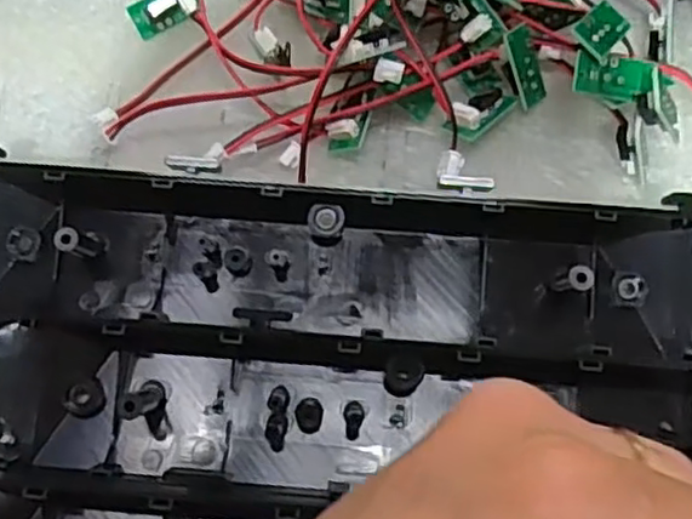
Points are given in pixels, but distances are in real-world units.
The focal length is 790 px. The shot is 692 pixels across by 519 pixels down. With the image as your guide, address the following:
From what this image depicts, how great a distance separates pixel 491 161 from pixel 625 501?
18.7 centimetres

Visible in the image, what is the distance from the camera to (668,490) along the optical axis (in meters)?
0.130

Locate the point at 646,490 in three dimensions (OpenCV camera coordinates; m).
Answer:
(0.048, 0.037, 0.128)

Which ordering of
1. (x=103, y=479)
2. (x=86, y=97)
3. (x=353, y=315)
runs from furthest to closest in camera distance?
(x=86, y=97) > (x=353, y=315) > (x=103, y=479)

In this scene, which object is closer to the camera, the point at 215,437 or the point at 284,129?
the point at 215,437

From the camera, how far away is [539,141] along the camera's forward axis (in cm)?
30.4

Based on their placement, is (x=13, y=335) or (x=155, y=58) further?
(x=155, y=58)

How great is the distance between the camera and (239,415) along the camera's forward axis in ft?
0.854

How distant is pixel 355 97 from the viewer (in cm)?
29.7

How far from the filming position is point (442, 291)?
27.7 centimetres

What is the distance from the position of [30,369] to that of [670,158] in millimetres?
240

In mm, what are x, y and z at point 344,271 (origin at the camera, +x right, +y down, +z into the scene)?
(-1, 4, 279)

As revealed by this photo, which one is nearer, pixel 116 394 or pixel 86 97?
pixel 116 394

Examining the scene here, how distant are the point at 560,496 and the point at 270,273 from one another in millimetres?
166

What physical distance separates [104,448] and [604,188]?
198 mm

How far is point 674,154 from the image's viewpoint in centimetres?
30.2

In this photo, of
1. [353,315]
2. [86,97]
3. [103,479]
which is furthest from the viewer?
[86,97]

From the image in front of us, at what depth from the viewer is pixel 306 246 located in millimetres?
280

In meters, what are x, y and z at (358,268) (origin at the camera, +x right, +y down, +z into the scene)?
(0.004, 0.003, 0.279)

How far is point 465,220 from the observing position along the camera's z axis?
0.912 ft

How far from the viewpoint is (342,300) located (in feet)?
0.898

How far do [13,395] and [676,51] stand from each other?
0.905ft

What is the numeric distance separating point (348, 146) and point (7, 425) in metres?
0.151
